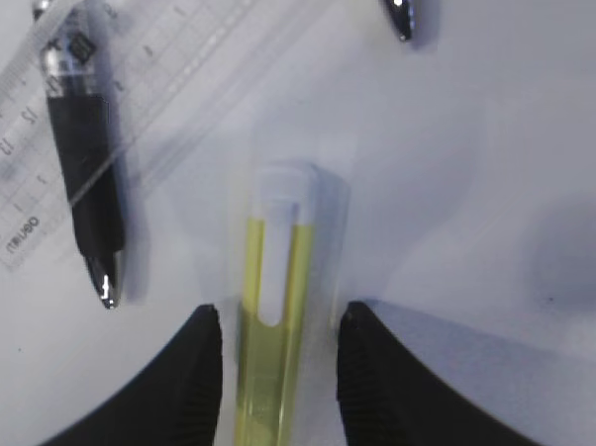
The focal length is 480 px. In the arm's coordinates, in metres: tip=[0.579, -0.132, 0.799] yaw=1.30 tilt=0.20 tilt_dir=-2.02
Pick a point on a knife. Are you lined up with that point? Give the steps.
Knife: at (277, 263)
Spot straight below the gripper: (276, 316)
Offset right in the picture: about 0.001 m
Offset up in the picture: about 0.018 m
Picture right, in the arm's axes = (cos(yaw), sin(yaw)) = (cos(1.30), sin(1.30)) = (0.267, 0.964)
Picture up, in the arm's axes = (-sin(yaw), cos(yaw)) = (-0.964, 0.267)
Move = offset right * picture right + offset up * picture up = 0.001 * (0.267, 0.964) + 0.018 * (-0.964, 0.267) = (-0.017, 0.006) m
New position = tip + move = (0.579, -0.132) + (-0.017, 0.006) = (0.562, -0.126) m
Distance to move = sqrt((-0.017)^2 + 0.006^2) = 0.018 m
Lined up (within 0.02 m)? 0.018 < 0.02, so yes
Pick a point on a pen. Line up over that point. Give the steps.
Pen: at (85, 175)
Spot straight below the gripper: (276, 316)
Offset right in the picture: about -0.046 m
Offset up in the picture: about 0.034 m
Picture right, in the arm's axes = (cos(yaw), sin(yaw)) = (cos(1.30), sin(1.30)) = (0.267, 0.964)
Picture up, in the arm's axes = (-sin(yaw), cos(yaw)) = (-0.964, 0.267)
Move = offset right * picture right + offset up * picture up = -0.046 * (0.267, 0.964) + 0.034 * (-0.964, 0.267) = (-0.045, -0.035) m
New position = tip + move = (0.579, -0.132) + (-0.045, -0.035) = (0.534, -0.167) m
Distance to move = sqrt((-0.045)^2 + (-0.035)^2) = 0.057 m
Lined up to begin with (within 0.02 m)? 0.057 >= 0.02, so no
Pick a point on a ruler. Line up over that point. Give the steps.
Ruler: at (150, 85)
Spot straight below the gripper: (276, 316)
Offset right in the picture: about -0.030 m
Offset up in the picture: about 0.055 m
Picture right, in the arm's axes = (cos(yaw), sin(yaw)) = (cos(1.30), sin(1.30)) = (0.267, 0.964)
Picture up, in the arm's axes = (-sin(yaw), cos(yaw)) = (-0.964, 0.267)
Move = offset right * picture right + offset up * picture up = -0.030 * (0.267, 0.964) + 0.055 * (-0.964, 0.267) = (-0.061, -0.014) m
New position = tip + move = (0.579, -0.132) + (-0.061, -0.014) = (0.518, -0.146) m
Distance to move = sqrt((-0.061)^2 + (-0.014)^2) = 0.063 m
Lined up to begin with (within 0.02 m)? 0.063 >= 0.02, so no
